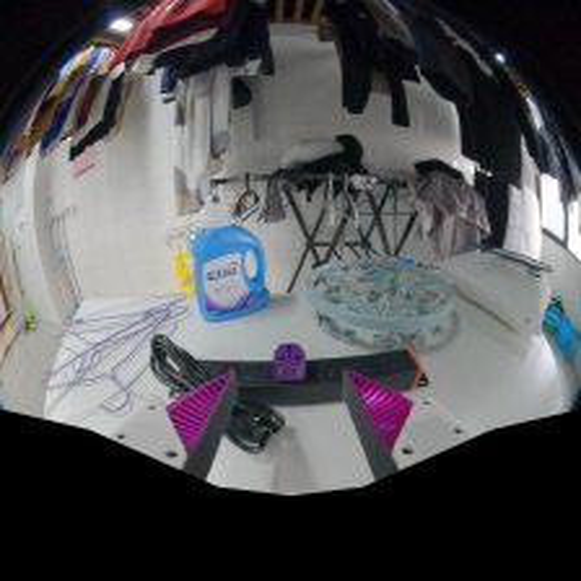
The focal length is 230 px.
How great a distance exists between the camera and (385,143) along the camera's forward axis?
4.157ft

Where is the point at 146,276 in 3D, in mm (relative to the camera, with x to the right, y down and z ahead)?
(-1195, -111, 1605)

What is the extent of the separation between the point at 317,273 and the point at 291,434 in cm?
36.4

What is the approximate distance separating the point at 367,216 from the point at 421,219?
0.629 m

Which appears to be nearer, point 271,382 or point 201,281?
point 271,382

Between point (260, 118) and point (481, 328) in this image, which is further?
point (260, 118)

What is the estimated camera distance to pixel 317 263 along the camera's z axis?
3.680 feet

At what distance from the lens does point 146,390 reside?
266 millimetres

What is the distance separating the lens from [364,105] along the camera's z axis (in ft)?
2.376

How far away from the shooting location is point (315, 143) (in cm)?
102.3

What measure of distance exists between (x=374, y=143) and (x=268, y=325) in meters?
1.511

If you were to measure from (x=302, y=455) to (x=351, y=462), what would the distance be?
5.5 centimetres

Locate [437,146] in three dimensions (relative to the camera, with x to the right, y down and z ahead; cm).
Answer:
(117.2, -114.6, 123.5)

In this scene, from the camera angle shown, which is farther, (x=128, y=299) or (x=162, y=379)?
(x=128, y=299)

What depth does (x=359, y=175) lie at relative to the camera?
35.67 inches

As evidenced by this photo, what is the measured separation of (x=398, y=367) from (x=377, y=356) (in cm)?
3.4

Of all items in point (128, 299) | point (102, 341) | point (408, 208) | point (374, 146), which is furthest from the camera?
point (408, 208)

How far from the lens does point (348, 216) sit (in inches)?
36.96

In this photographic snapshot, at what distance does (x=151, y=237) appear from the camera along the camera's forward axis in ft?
4.807

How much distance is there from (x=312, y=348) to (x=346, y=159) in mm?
1096

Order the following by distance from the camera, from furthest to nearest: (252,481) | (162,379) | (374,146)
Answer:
(374,146), (162,379), (252,481)

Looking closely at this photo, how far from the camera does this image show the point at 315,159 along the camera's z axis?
1.092m

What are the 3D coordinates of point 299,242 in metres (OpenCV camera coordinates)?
(0.064, -0.341, 1.623)
